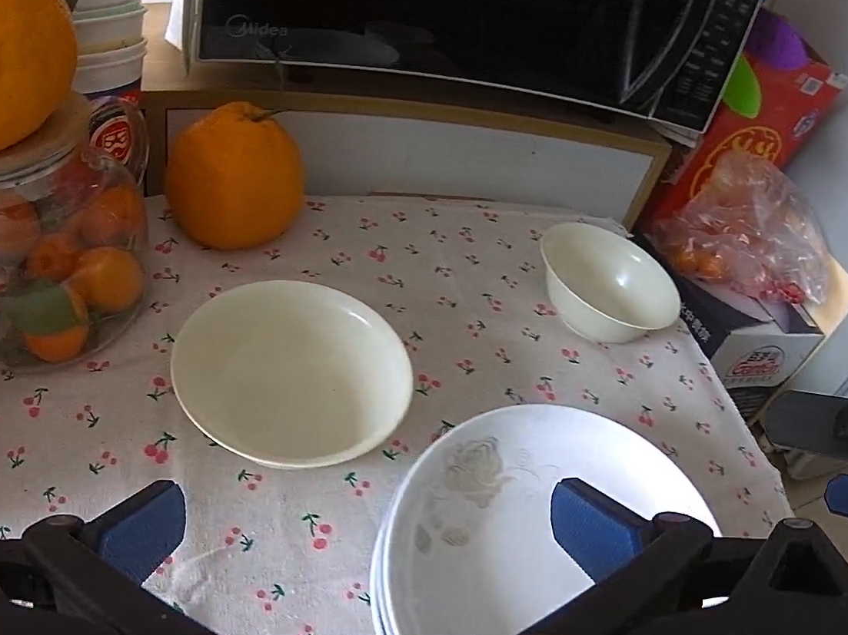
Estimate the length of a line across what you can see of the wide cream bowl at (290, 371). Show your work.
Real size ≈ 11.6 cm
Edges: (172, 381), (411, 366)
Size in the image = √((411 - 172)² + (381 - 366)²) = 239 px
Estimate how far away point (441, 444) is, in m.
0.25
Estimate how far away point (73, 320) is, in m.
0.27
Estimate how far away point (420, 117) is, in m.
0.44
